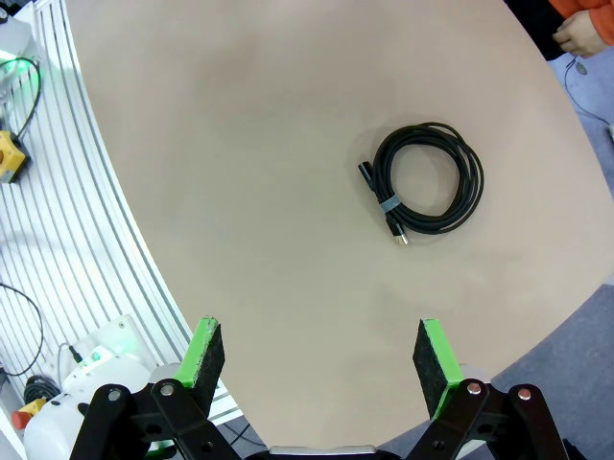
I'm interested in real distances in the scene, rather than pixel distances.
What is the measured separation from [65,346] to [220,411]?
0.32 m

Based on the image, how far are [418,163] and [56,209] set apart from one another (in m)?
0.61

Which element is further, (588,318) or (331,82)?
(588,318)

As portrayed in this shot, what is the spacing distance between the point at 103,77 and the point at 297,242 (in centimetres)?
34.6

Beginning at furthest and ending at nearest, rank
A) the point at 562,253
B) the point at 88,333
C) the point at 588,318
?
the point at 588,318 → the point at 88,333 → the point at 562,253

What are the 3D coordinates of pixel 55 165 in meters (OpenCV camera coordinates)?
(-0.476, -0.137, 0.525)

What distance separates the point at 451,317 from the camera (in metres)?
0.38

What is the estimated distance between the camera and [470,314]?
37.6 centimetres

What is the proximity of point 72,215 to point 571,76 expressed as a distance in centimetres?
205.2

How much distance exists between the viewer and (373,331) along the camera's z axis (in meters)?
0.38

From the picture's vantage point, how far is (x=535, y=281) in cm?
37.6

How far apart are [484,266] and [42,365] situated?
0.79m

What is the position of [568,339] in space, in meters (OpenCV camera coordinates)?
(1.199, 0.468, 1.244)

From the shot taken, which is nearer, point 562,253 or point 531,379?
point 562,253

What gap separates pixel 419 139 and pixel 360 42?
14.3 centimetres

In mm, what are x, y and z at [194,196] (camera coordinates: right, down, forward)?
(-128, -46, 377)

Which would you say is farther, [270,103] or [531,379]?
[531,379]

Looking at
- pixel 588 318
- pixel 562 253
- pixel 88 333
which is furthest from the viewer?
pixel 588 318

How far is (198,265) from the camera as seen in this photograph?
37.6 centimetres

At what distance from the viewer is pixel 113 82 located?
0.38m

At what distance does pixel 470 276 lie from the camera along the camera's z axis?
0.38 metres

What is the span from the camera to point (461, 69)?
37.6cm

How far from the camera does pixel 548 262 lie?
376mm
